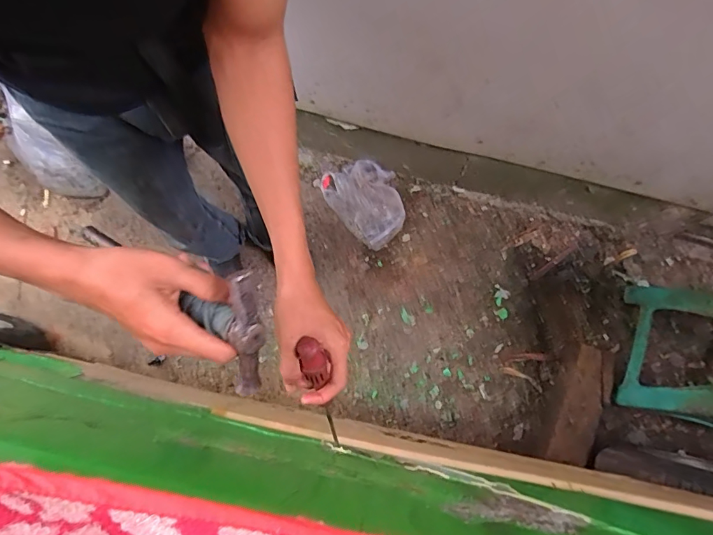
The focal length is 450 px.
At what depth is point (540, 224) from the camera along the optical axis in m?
1.291

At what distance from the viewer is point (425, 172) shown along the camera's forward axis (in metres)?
1.257

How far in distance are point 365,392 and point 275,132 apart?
950 mm

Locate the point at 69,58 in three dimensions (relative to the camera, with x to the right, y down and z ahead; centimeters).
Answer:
(-28.1, -20.5, 43.9)

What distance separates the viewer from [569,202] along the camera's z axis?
1.210 m

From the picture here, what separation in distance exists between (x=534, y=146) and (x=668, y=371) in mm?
745

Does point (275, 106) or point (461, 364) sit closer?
point (275, 106)

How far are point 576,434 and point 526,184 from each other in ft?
2.113

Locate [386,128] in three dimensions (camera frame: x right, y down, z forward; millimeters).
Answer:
(72, -335, 1081)

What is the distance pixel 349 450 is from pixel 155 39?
1.686 feet

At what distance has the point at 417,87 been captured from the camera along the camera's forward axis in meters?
0.958

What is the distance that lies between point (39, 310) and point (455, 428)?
126.7 centimetres

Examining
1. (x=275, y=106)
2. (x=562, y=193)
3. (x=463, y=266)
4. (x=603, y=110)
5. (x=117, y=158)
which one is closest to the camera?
(x=275, y=106)

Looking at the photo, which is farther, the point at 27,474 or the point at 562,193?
the point at 562,193

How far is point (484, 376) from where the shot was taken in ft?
4.039

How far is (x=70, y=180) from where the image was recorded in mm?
1342

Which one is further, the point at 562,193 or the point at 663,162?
the point at 562,193

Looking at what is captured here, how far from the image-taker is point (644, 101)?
0.775m

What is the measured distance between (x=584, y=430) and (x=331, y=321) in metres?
0.959

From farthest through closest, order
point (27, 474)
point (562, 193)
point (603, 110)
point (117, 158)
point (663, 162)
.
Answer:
point (562, 193)
point (663, 162)
point (603, 110)
point (117, 158)
point (27, 474)

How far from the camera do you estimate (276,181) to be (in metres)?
0.444

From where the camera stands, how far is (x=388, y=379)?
1253 millimetres

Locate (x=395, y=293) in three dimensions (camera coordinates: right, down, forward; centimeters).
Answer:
(11.3, 7.6, 129.5)
